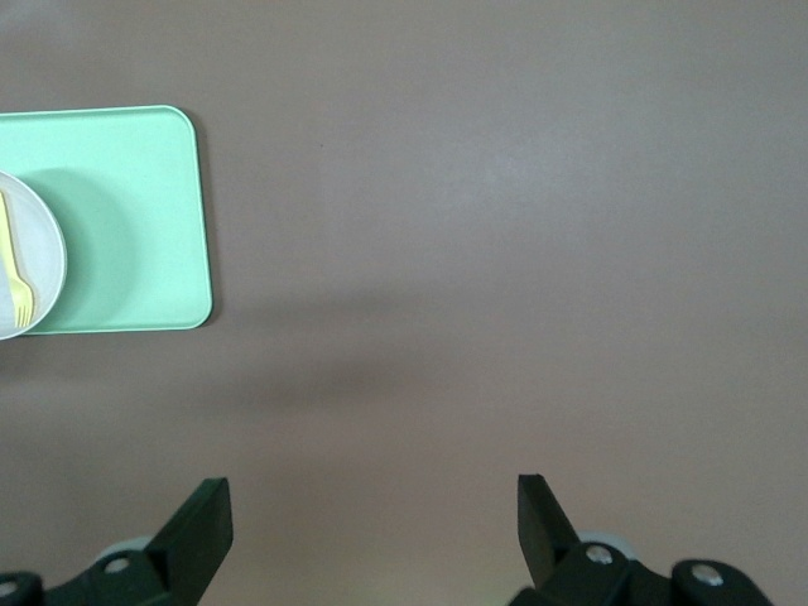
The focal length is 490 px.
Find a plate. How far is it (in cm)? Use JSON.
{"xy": [38, 240], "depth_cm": 59.6}
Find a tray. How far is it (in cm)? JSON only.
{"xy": [114, 171], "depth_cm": 58.3}
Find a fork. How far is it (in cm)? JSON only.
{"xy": [20, 291], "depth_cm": 60.1}
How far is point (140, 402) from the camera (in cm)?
63.1
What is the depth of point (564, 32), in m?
0.541
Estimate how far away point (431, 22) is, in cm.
54.5
